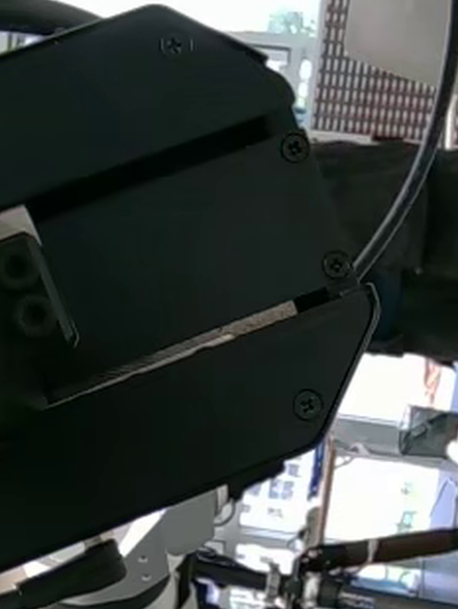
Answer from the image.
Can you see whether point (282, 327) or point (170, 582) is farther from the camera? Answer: Point (170, 582)
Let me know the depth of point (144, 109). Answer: Around 114 mm
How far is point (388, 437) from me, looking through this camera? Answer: Around 4707 mm
